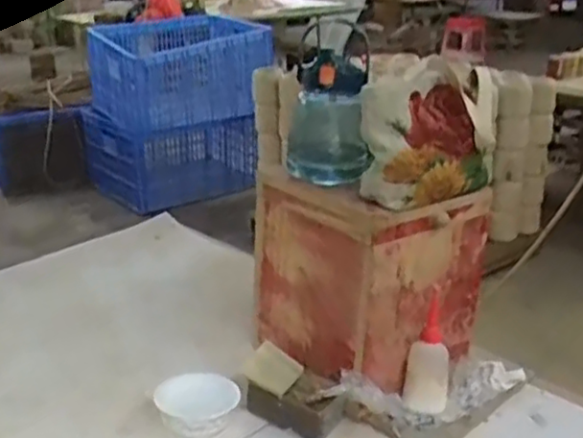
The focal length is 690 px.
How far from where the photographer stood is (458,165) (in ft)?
3.04

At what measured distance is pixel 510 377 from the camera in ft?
3.49

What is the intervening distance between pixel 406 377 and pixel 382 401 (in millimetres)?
140

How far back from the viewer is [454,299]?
1028 millimetres

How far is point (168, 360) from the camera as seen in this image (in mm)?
1085

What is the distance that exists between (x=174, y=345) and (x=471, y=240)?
496 millimetres

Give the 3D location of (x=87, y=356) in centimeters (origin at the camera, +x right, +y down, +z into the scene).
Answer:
(-32.6, 22.0, 110.9)

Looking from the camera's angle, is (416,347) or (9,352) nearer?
(416,347)

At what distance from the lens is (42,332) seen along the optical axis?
119.1 centimetres

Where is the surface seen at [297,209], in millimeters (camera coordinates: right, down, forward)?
(9, -13, 982)

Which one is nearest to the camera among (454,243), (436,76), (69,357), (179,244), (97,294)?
(436,76)

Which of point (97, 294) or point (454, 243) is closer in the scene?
point (454, 243)

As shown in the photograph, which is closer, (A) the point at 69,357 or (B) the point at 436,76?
(B) the point at 436,76

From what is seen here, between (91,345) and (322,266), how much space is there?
434 mm

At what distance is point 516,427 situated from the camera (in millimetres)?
978

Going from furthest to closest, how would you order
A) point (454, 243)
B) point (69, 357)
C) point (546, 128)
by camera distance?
point (546, 128) > point (69, 357) > point (454, 243)

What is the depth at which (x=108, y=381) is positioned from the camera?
102.2cm

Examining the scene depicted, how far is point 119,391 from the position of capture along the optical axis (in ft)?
3.27

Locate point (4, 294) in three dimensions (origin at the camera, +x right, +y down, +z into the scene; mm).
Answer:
(-540, 142, 1303)

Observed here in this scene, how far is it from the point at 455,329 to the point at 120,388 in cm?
50.7

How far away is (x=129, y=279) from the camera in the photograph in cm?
132.0

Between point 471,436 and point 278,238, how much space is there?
15.28 inches

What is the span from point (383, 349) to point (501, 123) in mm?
2017
